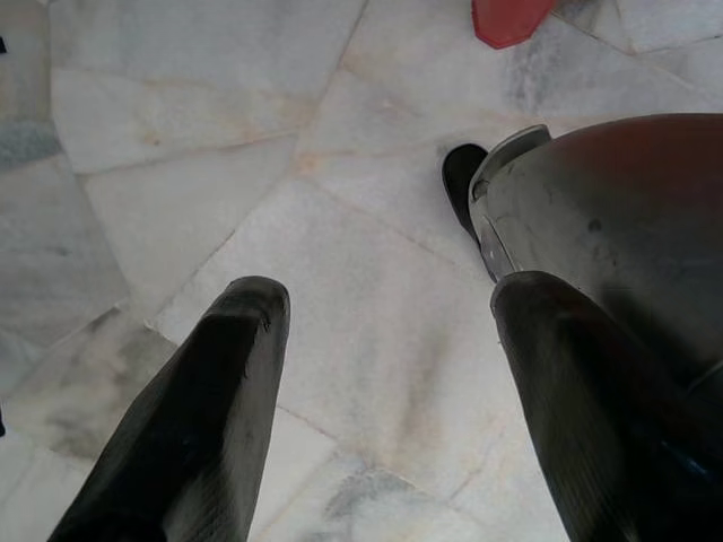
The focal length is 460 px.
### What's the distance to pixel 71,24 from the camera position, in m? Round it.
Approximately 0.62 meters.

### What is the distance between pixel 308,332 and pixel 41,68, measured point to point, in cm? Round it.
Approximately 52 centimeters.

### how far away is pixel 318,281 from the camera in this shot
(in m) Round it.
Approximately 0.64 meters.

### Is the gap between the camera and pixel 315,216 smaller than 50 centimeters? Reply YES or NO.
NO.

